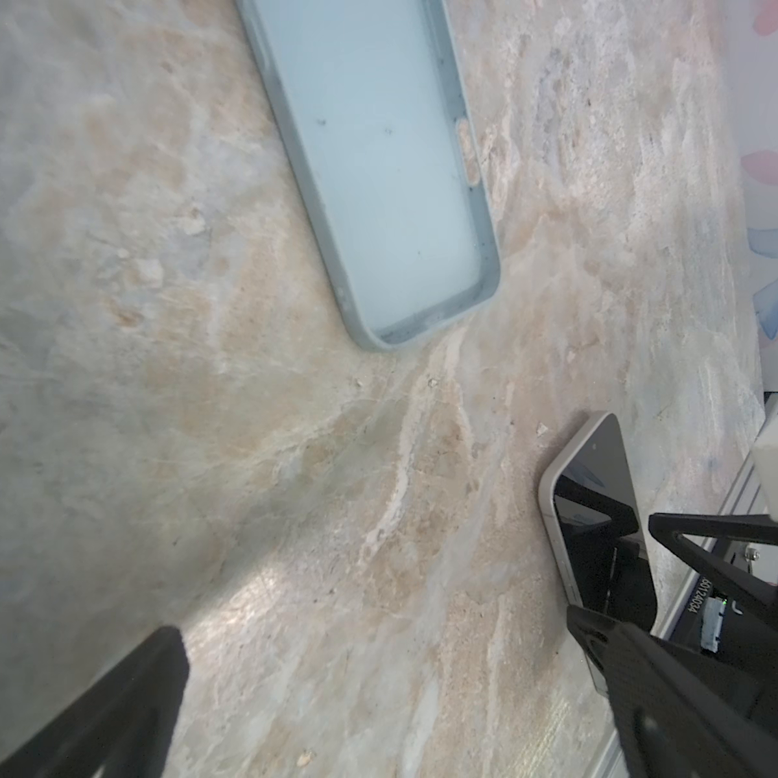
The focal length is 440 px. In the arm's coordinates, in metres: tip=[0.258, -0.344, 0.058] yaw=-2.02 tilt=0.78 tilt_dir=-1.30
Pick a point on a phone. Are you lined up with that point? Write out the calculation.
Phone: at (585, 493)
Spot straight below the gripper: (295, 581)
Gap right in the picture ≈ 0.153 m
Gap up in the picture ≈ 0.008 m
Picture right, in the arm's axes = (cos(yaw), sin(yaw)) = (cos(-2.02), sin(-2.02)) = (-0.434, -0.901)
Picture up, in the arm's axes = (-sin(yaw), cos(yaw)) = (0.901, -0.434)
Move = gap right × picture right + gap up × picture up = 0.153 × (-0.434, -0.901) + 0.008 × (0.901, -0.434) = (-0.059, -0.141) m
Target = tip + move = (0.258, -0.344) + (-0.059, -0.141) = (0.199, -0.485) m
Distance to move = √((-0.059)² + (-0.141)²) = 0.153 m
Lined up (within 0.02 m)? 0.153 ≥ 0.02, so no
